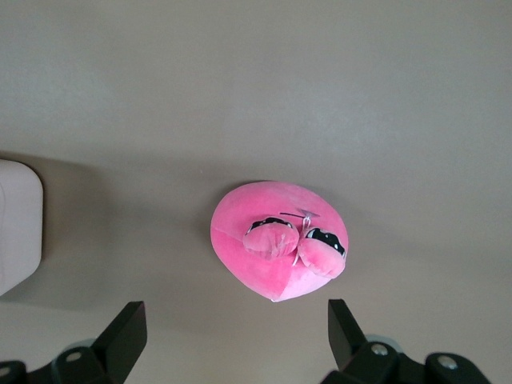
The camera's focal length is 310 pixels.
| the plush toy at column 280, row 238 offset from gripper (L/R) | right 3cm |
| forward gap from the jaw tips along the gripper's pointing direction to the plush toy at column 280, row 238 | 14cm |
